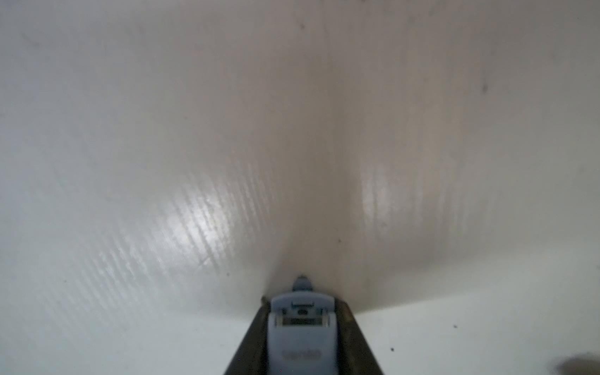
The surface at x=246, y=78 is how far from the camera? Tell me briefly.

Somewhere near 2.5 inches.

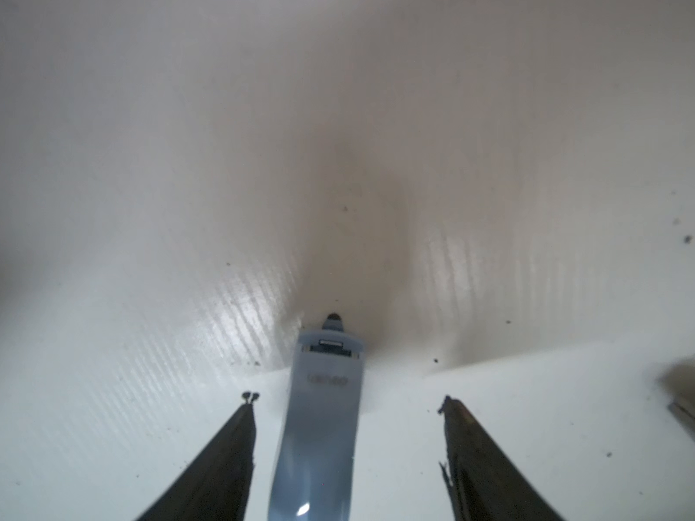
The surface at x=491, y=420 is how far from the camera? Tell me briefly.

Somewhere near 4.9 inches.

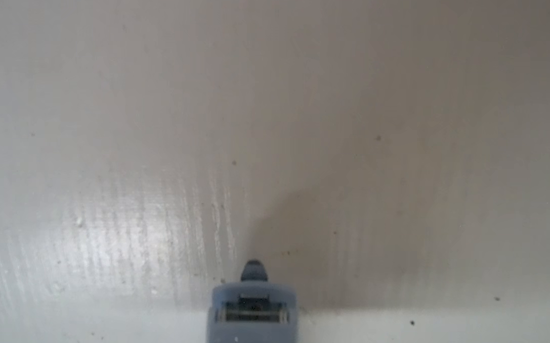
The surface at x=189, y=166 is how far from the camera? Tell me briefly.

Somewhere near 4.0 inches.

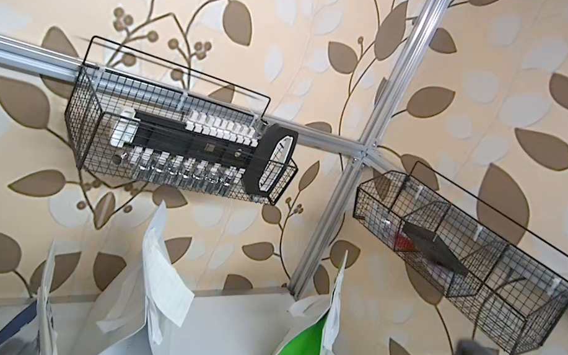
The surface at x=485, y=55 is how far from the camera? Tell me briefly.

Somewhere near 35.9 inches.

